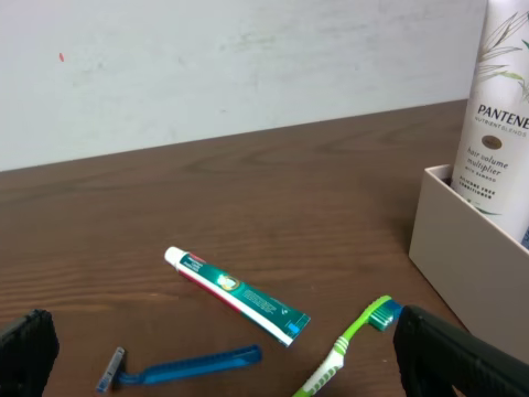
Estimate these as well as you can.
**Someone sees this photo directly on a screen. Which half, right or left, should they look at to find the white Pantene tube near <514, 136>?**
right

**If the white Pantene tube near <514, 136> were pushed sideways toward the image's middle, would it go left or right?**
left

